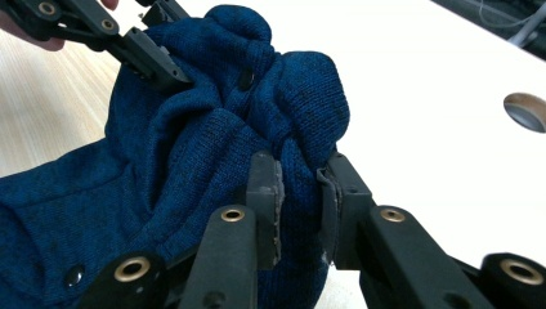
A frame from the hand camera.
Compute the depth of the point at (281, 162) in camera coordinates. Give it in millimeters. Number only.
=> 92
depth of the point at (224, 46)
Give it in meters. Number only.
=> 0.137
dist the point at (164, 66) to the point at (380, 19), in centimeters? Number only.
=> 29.6
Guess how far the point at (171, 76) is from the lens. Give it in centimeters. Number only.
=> 14.5
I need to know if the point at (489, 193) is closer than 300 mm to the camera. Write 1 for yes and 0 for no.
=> 1
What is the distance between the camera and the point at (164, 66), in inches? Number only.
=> 5.7
